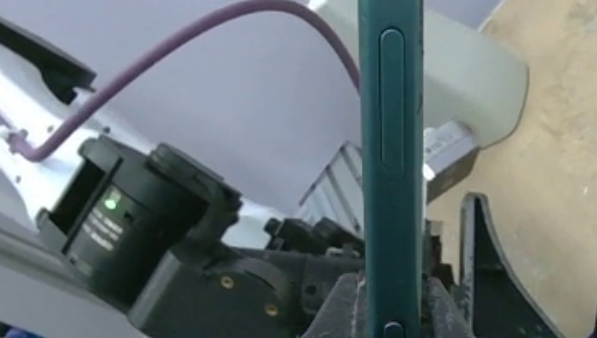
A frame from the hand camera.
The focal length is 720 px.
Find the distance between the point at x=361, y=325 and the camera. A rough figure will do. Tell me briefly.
The camera sees the point at x=361, y=325 at a depth of 0.11 metres.
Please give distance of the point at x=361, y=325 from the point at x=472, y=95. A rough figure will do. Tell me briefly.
The distance of the point at x=361, y=325 from the point at x=472, y=95 is about 0.53 metres.
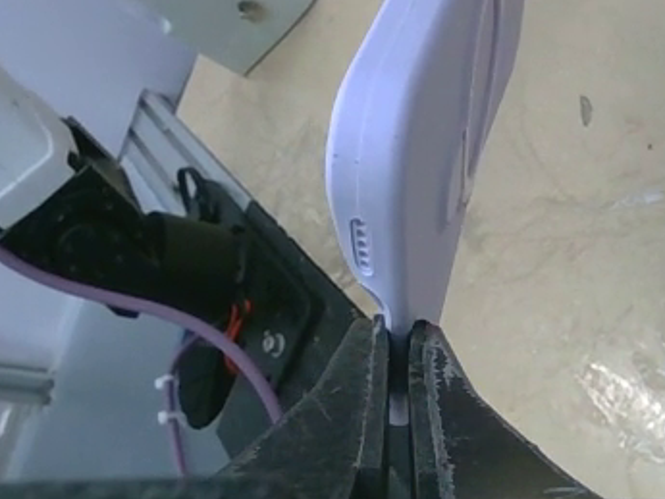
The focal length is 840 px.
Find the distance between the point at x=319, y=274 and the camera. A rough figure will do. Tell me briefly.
The camera sees the point at x=319, y=274 at a depth of 0.48 metres.
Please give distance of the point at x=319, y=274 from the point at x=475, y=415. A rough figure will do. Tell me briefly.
The distance of the point at x=319, y=274 from the point at x=475, y=415 is about 0.38 metres.
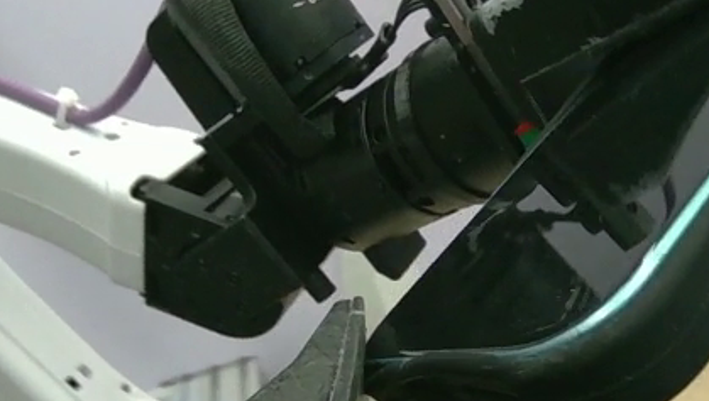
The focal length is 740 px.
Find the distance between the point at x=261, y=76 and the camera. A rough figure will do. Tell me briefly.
The camera sees the point at x=261, y=76 at a depth of 0.25 metres.
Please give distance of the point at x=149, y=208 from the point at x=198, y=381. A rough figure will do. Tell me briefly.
The distance of the point at x=149, y=208 from the point at x=198, y=381 is about 0.52 metres.
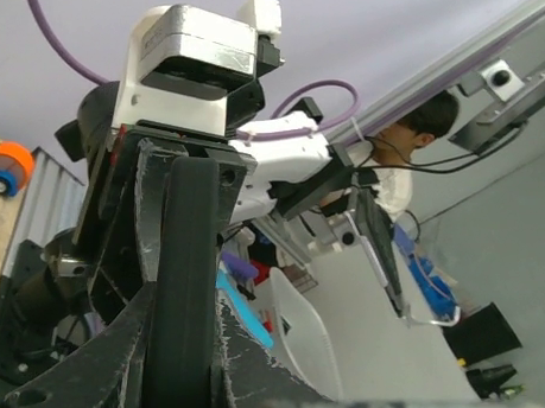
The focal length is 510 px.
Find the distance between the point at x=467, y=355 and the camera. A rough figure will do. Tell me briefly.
The camera sees the point at x=467, y=355 at a depth of 2.56 metres.
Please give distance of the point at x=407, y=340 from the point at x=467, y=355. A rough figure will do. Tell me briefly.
The distance of the point at x=407, y=340 from the point at x=467, y=355 is about 0.28 metres.
